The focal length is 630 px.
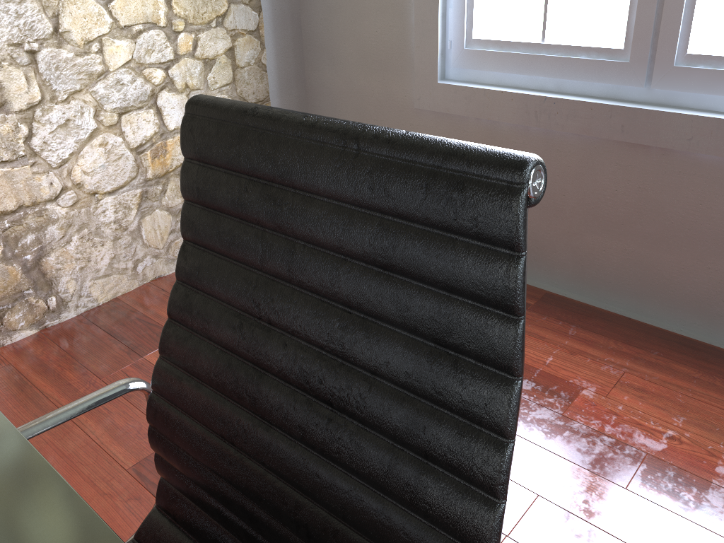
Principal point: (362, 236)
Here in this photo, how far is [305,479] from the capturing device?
63cm

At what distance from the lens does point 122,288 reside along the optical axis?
2.37 meters

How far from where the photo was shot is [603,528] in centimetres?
136

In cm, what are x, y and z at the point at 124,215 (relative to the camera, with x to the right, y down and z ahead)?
(-87, -8, 230)

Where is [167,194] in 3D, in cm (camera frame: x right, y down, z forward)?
(-75, -16, 241)

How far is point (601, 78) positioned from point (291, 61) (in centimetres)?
132

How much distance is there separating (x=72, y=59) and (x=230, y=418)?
172 centimetres

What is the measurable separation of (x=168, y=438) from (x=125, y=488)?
861 millimetres

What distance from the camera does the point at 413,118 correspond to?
2.50m

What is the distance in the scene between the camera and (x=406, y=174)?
1.69 feet

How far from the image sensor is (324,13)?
2622mm

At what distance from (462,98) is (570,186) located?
0.51 meters

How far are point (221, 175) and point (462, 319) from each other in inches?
12.4

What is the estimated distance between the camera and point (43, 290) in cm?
213

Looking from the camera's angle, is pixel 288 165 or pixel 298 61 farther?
pixel 298 61

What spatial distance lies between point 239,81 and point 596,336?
1653 millimetres

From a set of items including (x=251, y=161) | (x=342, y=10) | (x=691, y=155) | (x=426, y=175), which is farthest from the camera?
(x=342, y=10)

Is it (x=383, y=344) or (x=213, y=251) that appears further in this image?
(x=213, y=251)

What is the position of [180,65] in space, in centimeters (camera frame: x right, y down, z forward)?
(-67, -63, 231)

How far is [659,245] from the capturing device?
202 centimetres

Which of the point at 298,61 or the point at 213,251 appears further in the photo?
the point at 298,61

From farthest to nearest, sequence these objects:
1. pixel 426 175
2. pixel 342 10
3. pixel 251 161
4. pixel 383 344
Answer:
pixel 342 10 > pixel 251 161 > pixel 383 344 > pixel 426 175

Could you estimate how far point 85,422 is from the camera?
1.73m
